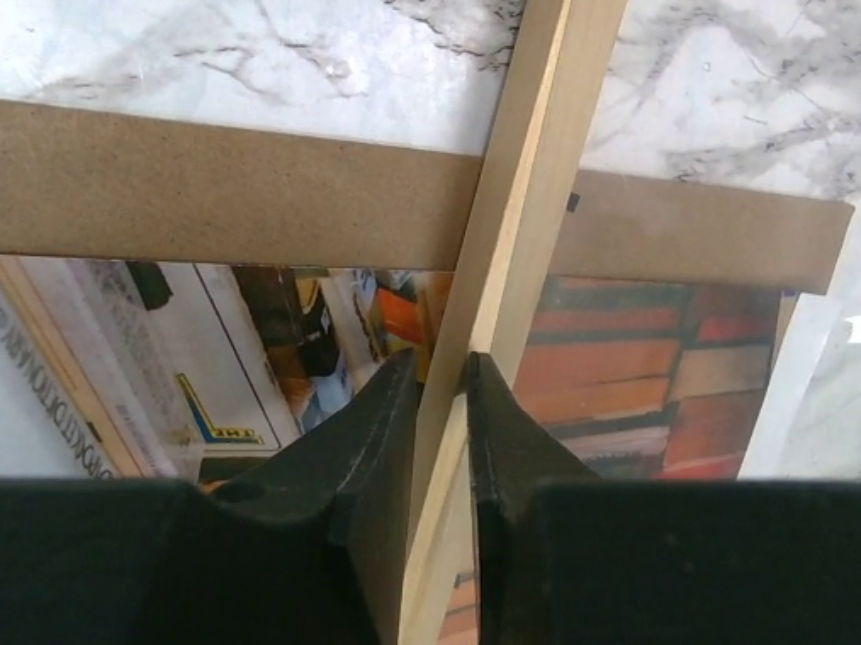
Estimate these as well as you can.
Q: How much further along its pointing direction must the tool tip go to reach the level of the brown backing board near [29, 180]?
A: 0.8 centimetres.
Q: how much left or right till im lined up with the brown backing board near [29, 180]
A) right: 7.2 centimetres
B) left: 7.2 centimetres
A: B
